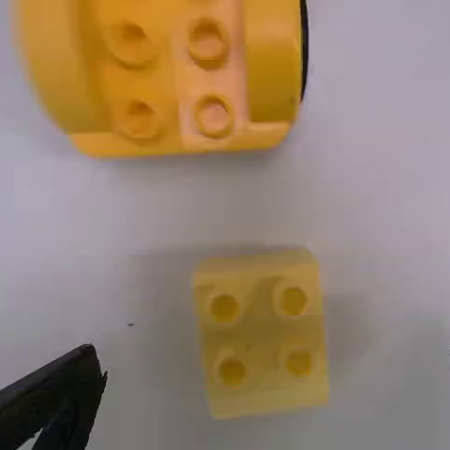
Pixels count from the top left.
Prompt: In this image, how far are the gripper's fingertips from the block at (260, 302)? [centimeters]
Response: 1.8 centimeters

